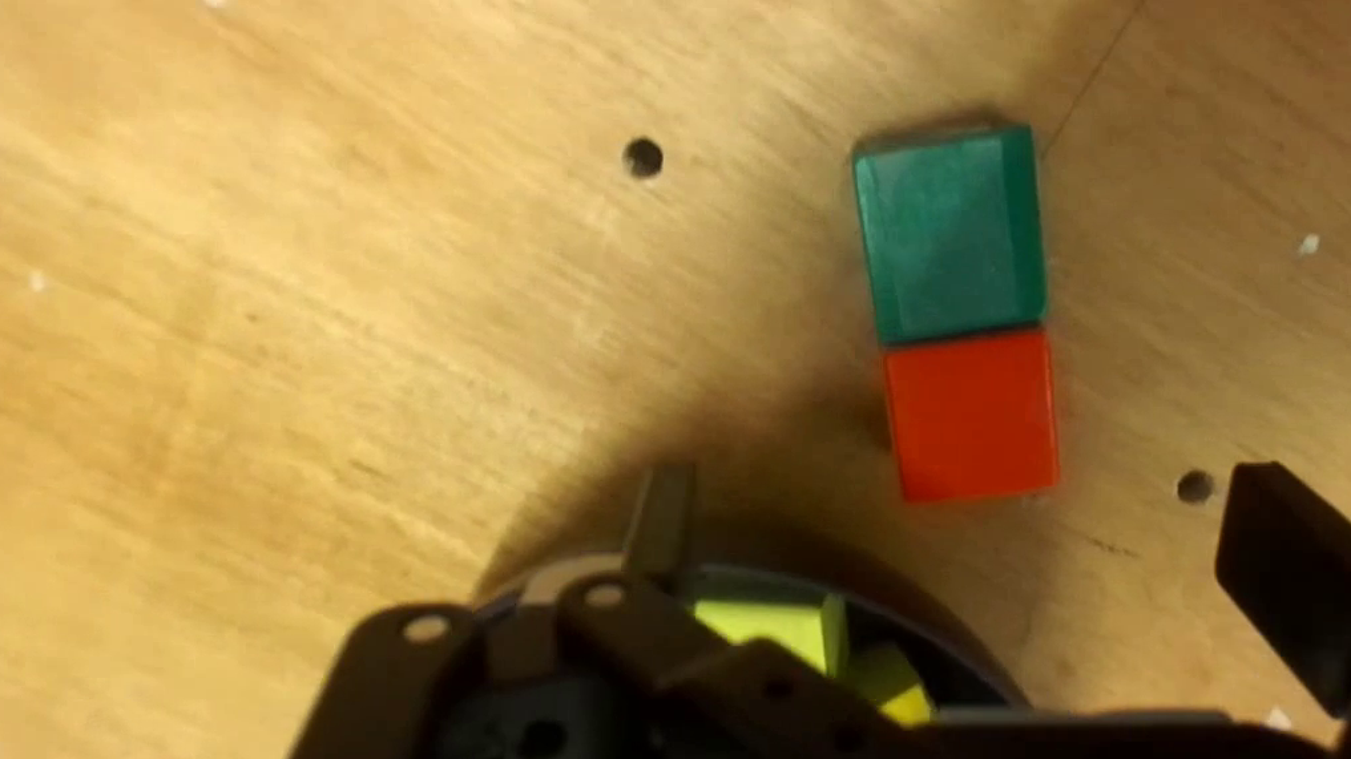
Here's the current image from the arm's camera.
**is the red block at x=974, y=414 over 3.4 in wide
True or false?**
False.

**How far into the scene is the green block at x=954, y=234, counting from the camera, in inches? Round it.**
Roughly 8 in.

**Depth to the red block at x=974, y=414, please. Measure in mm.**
Roughly 216 mm.

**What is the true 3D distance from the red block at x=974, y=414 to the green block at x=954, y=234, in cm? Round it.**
Roughly 4 cm.

